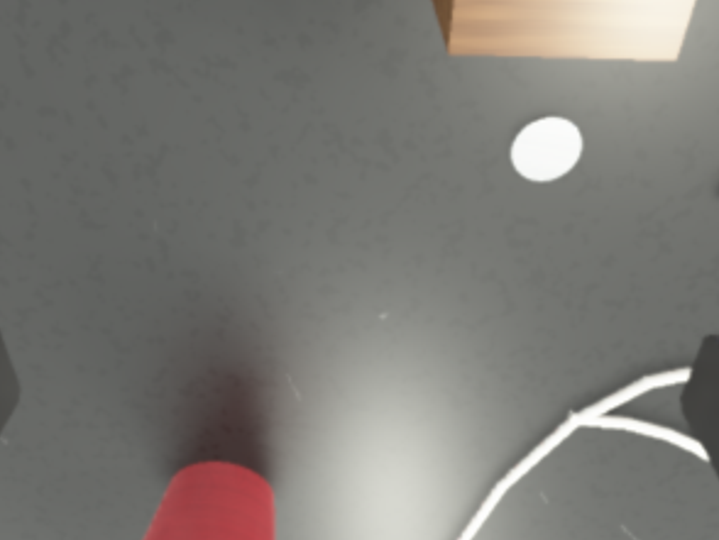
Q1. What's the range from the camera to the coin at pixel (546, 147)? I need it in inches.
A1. 9.2

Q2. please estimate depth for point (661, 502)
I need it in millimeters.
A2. 351

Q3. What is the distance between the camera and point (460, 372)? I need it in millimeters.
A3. 300

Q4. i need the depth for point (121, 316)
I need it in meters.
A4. 0.284

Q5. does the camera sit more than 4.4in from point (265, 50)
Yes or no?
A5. Yes.

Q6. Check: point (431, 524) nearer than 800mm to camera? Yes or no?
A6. Yes.

